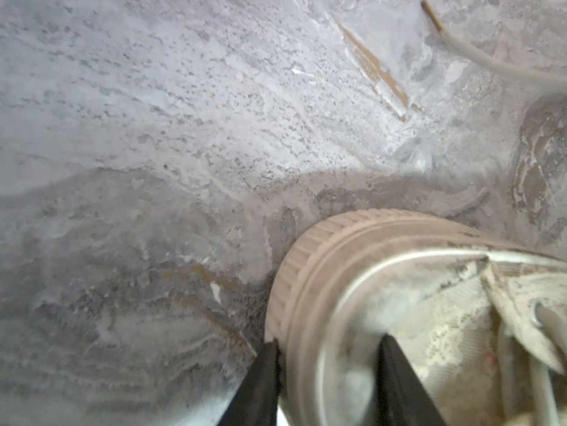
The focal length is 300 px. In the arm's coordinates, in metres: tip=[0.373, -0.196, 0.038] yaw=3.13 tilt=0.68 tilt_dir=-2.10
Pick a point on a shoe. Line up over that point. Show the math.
Shoe: pixel (547, 352)
Spot straight below the gripper: (328, 351)
Offset right in the image ≈ 0.069 m
Offset up in the image ≈ -0.002 m
Image right, in the arm's axes = (cos(yaw), sin(yaw)) = (cos(3.13), sin(3.13)) = (-1.000, 0.012)
Image up, in the arm's axes = (-sin(yaw), cos(yaw)) = (-0.012, -1.000)
Move = offset right * image right + offset up * image up = 0.069 * (-1.000, 0.012) + (-0.002) * (-0.012, -1.000) = (-0.069, 0.003) m
Target = tip + move = (0.373, -0.196) + (-0.069, 0.003) = (0.304, -0.193) m
Distance to move = sqrt((-0.069)^2 + 0.003^2) = 0.069 m
Lined up to begin with (within 0.02 m)? 0.069 >= 0.02, so no
